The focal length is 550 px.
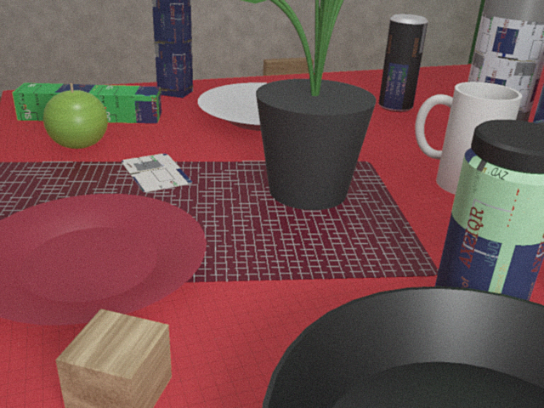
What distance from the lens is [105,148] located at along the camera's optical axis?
0.657 meters

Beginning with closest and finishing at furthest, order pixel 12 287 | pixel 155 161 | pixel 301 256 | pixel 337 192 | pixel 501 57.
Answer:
pixel 12 287 → pixel 301 256 → pixel 337 192 → pixel 155 161 → pixel 501 57

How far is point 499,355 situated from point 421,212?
0.696 feet

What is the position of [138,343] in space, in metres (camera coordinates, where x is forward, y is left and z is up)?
(0.305, 0.075, -0.078)

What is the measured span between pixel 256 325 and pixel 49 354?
138mm

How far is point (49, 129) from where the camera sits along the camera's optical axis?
2.033 ft

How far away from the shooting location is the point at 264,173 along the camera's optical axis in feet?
2.002

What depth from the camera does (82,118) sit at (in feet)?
2.015

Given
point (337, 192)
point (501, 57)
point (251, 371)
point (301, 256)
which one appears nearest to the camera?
point (251, 371)

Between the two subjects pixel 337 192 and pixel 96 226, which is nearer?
pixel 96 226

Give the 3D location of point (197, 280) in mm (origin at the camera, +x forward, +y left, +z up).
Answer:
(432, 59, -60)

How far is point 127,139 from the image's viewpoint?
683 mm

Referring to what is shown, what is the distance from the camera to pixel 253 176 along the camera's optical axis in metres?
0.603

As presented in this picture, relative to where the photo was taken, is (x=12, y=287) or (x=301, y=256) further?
(x=301, y=256)

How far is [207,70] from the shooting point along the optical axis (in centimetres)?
289.1

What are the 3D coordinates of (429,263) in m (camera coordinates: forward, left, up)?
(0.466, -0.134, -0.051)

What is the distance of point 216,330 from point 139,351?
0.296 feet

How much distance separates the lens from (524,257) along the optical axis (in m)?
0.353

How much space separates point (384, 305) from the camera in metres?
0.353

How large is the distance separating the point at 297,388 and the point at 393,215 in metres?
0.276

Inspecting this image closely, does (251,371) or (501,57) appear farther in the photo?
(501,57)

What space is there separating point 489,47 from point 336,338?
515 millimetres

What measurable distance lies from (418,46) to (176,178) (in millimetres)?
412
